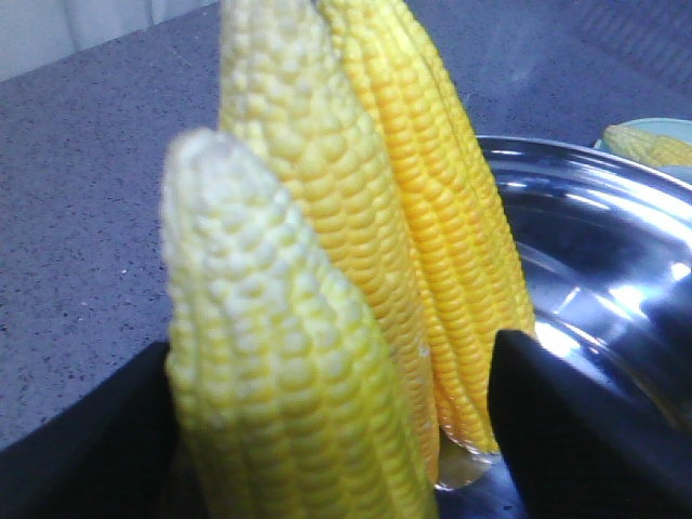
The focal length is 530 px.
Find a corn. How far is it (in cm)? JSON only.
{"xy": [294, 411], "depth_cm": 8.7}
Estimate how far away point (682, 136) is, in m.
0.42
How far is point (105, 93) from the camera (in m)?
0.43
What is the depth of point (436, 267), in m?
0.17
